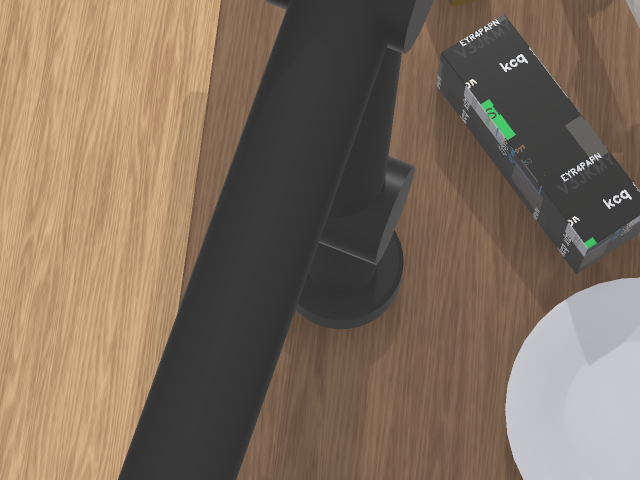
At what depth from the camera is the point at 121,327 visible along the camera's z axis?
2114 millimetres

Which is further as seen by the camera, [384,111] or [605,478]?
[605,478]

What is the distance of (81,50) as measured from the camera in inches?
87.97

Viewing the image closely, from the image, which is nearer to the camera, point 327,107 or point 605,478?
point 327,107

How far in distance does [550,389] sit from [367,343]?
15.6 centimetres

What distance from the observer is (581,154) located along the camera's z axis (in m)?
1.41

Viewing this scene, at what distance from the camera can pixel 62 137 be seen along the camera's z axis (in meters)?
2.19

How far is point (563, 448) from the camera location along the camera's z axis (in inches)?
54.87

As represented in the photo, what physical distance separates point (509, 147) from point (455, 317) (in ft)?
0.49

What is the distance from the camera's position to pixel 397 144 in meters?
1.49

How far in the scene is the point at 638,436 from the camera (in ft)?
4.59

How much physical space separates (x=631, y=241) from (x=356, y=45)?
58.5 cm

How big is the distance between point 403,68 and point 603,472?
1.292ft

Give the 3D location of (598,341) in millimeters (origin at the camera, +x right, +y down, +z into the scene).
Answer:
(232, 84, 1421)

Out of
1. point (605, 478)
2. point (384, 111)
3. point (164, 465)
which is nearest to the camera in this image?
point (164, 465)

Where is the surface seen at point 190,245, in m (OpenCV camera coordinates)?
(-0.111, 0.005, 1.459)

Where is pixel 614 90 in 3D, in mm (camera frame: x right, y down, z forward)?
(259, -131, 1501)

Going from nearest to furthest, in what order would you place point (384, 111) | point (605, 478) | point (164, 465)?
1. point (164, 465)
2. point (384, 111)
3. point (605, 478)

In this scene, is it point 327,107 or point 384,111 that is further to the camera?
point 384,111

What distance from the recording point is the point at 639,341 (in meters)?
1.42

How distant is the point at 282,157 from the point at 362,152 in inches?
8.72

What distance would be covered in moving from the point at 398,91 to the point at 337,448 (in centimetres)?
32.3

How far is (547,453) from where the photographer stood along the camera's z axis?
1.39 m
